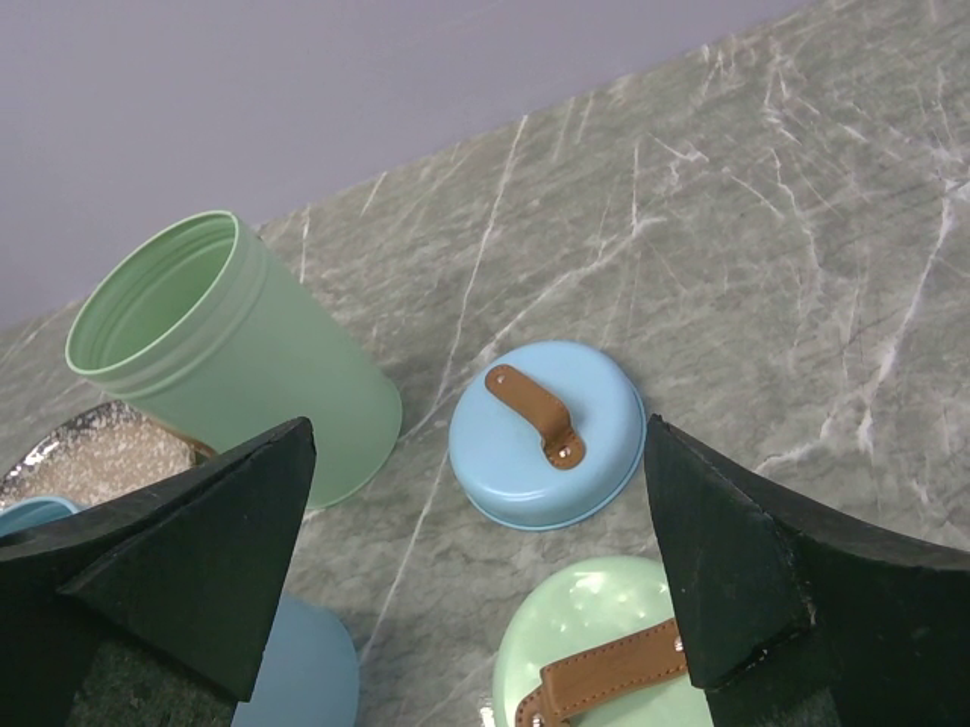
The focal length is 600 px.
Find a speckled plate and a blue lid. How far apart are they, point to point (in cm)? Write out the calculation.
Speckled plate: at (143, 453), depth ≈ 46.7 cm
Blue lid: at (506, 476), depth ≈ 30.4 cm
Difference across the image ≈ 28.5 cm
Depth difference = 46.7 - 30.4 = 16.3 cm
Total distance = sqrt(difference across the image^2 + depth difference^2) = sqrt(28.5^2 + 16.3^2) = 32.8 cm
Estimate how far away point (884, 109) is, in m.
0.378
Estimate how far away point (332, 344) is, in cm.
33.6
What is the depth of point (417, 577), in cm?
31.8
